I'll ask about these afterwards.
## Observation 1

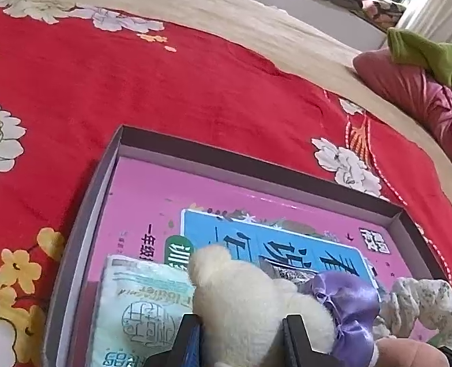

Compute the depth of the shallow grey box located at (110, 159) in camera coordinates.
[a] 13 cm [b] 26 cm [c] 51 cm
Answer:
b
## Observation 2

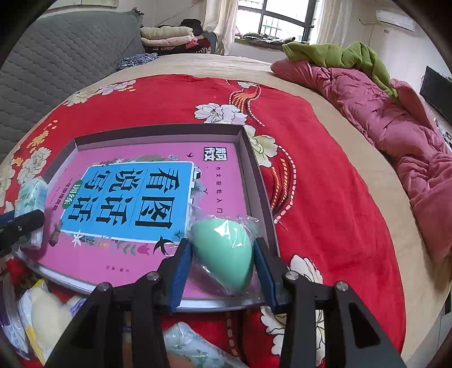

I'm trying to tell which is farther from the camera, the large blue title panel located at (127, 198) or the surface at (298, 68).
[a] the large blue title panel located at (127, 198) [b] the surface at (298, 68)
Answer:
b
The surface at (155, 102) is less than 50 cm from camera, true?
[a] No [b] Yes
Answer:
b
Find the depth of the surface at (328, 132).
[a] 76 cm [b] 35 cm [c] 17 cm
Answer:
b
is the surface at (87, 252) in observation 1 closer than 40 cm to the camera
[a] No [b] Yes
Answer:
b
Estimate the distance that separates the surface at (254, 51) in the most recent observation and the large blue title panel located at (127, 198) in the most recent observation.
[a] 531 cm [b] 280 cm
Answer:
b
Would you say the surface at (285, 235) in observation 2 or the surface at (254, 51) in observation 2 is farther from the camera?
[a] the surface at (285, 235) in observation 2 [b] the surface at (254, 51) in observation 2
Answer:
b
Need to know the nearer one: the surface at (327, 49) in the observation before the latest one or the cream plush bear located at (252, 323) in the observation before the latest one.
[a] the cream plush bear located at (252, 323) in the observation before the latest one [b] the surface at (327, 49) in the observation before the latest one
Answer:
a
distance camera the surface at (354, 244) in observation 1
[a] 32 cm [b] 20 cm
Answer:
a
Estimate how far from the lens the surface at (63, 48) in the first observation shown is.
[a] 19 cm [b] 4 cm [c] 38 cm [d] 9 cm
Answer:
c
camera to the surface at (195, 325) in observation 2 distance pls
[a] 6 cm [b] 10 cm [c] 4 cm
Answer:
b
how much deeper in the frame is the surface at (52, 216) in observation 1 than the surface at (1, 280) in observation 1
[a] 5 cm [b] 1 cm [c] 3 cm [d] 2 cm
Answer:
a
